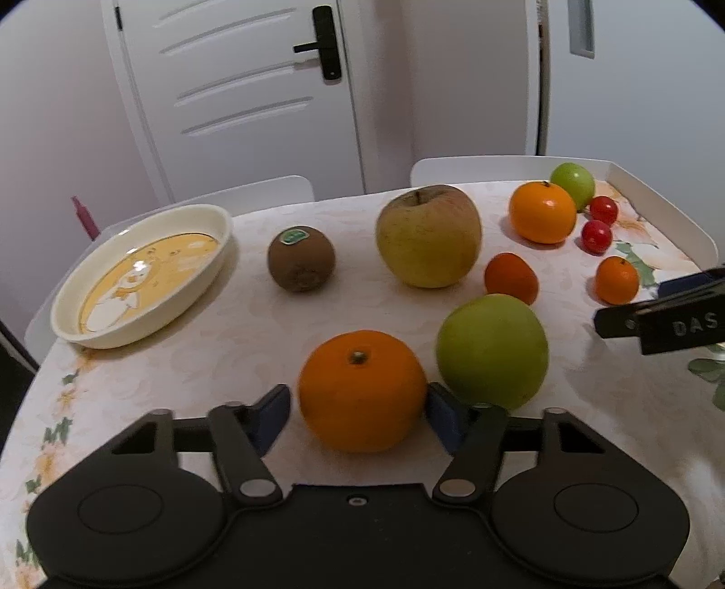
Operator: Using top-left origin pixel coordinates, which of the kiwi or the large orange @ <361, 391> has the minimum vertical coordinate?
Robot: the kiwi
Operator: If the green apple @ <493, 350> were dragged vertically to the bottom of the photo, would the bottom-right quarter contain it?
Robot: yes
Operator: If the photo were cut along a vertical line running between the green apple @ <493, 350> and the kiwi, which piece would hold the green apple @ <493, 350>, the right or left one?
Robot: right
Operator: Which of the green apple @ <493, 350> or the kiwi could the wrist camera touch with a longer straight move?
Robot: the kiwi
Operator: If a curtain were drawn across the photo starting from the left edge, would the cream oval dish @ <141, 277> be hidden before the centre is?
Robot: yes
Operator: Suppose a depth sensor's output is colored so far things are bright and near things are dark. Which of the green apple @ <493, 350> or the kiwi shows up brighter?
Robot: the kiwi
